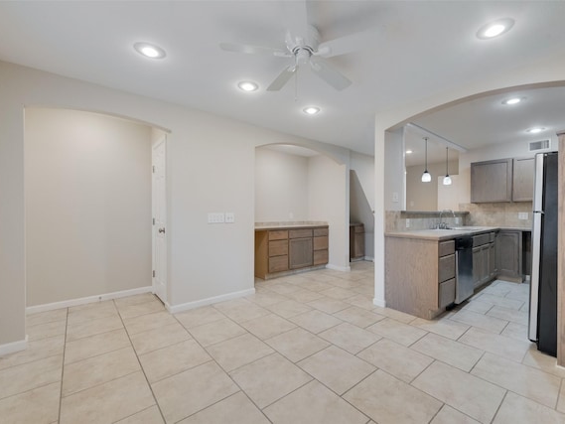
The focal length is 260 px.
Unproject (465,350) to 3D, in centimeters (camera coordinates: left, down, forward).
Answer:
(-160, 120, 221)

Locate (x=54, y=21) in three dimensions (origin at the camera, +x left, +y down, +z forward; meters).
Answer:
(1.53, -1.28, 1.85)

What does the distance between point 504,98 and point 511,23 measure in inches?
62.7

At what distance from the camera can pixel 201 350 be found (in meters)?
2.35

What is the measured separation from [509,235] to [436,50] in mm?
4005

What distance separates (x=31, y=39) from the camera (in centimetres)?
205

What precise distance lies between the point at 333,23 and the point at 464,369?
2686mm

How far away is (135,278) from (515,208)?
6635 mm

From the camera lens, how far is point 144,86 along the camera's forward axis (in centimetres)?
277

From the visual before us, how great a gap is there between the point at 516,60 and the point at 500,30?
557 mm

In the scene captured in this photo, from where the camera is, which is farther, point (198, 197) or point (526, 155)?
point (526, 155)

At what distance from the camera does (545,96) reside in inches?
111

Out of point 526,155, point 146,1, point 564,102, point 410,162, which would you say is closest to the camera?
point 146,1

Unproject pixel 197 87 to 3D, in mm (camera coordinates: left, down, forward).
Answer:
(875, -1283, 2765)

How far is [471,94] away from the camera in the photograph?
2.47m

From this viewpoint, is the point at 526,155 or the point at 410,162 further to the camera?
the point at 410,162

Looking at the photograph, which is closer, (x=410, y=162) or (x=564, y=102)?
(x=564, y=102)

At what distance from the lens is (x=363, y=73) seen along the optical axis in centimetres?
239

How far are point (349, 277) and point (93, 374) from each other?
377 centimetres

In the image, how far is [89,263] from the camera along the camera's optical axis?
11.8ft

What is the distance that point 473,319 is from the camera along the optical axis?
2.86m

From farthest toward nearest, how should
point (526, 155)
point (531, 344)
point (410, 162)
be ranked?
point (410, 162), point (526, 155), point (531, 344)

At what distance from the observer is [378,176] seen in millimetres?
3307
